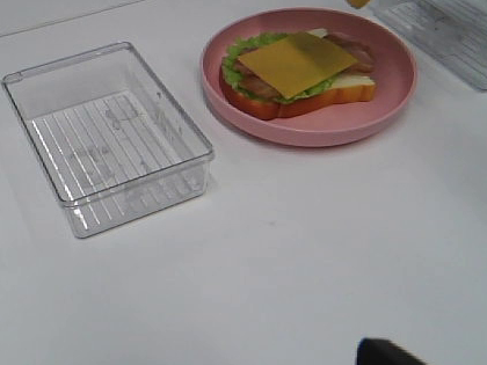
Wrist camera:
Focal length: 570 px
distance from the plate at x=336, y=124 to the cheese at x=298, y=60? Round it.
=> 3 inches.
